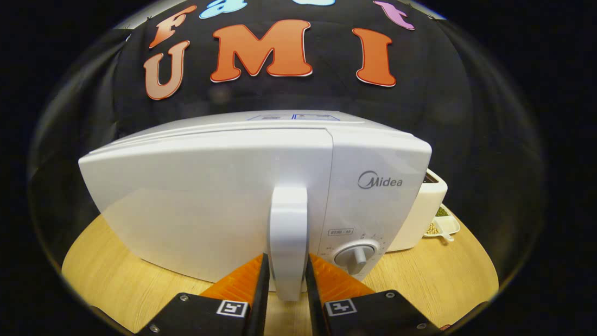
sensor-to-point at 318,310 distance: 0.057 metres
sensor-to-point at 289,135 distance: 0.095 metres
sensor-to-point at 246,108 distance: 0.549 metres
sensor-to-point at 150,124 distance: 0.576 metres
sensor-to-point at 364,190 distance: 0.105 metres
